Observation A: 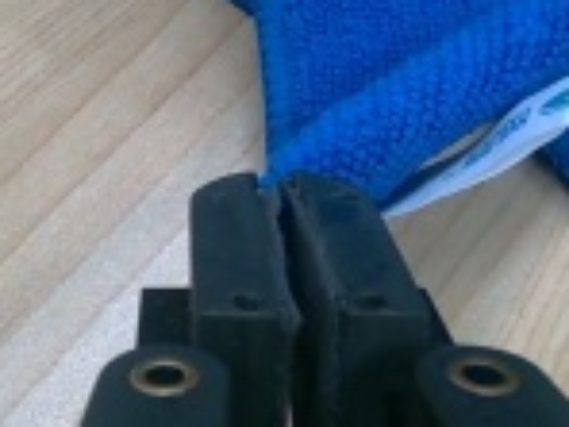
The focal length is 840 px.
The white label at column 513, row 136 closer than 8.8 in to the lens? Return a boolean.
true

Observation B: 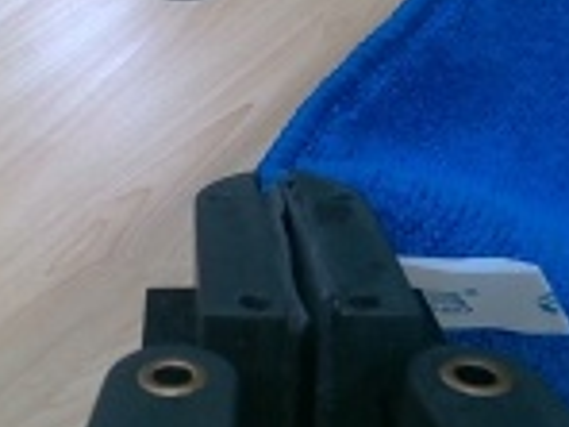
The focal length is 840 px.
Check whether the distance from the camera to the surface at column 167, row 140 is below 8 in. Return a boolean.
false

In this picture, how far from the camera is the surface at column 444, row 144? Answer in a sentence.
The camera sees the surface at column 444, row 144 at a depth of 5.8 in.

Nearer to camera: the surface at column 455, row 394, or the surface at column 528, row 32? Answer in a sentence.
Of the surface at column 455, row 394 and the surface at column 528, row 32, the lower depth value goes to the surface at column 455, row 394.

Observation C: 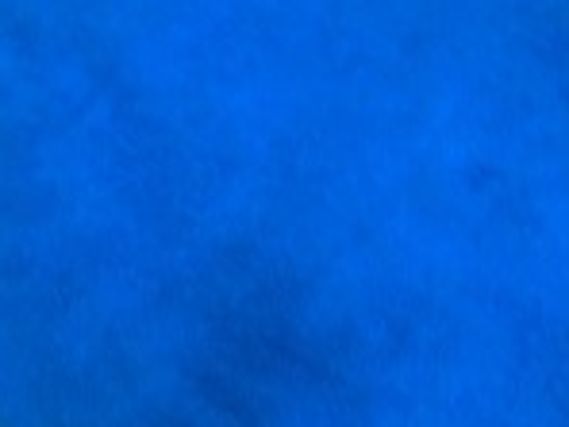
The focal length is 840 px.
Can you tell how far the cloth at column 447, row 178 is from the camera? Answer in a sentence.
The z-distance from the camera to the cloth at column 447, row 178 is 8.7 in.

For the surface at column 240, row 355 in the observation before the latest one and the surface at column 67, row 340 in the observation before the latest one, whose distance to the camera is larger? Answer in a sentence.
Of the surface at column 240, row 355 in the observation before the latest one and the surface at column 67, row 340 in the observation before the latest one, the one farther from the camera is the surface at column 67, row 340 in the observation before the latest one.

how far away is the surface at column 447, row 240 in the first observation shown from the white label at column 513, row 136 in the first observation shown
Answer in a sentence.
A straight line from the white label at column 513, row 136 in the first observation shown to the surface at column 447, row 240 in the first observation shown would be 0.8 in long.

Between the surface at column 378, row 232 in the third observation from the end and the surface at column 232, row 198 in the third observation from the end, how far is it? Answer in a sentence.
distance from the surface at column 232, row 198 in the third observation from the end to the surface at column 378, row 232 in the third observation from the end is roughly 0.7 in

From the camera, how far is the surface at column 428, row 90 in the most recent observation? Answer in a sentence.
The camera is separated from the surface at column 428, row 90 in the most recent observation by 9.3 in.

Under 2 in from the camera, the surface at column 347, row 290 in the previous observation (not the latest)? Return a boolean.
false

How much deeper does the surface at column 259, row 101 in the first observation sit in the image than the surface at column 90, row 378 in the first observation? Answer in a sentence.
The difference in camera distance, the surface at column 259, row 101 in the first observation minus the surface at column 90, row 378 in the first observation, is 1.1 in.

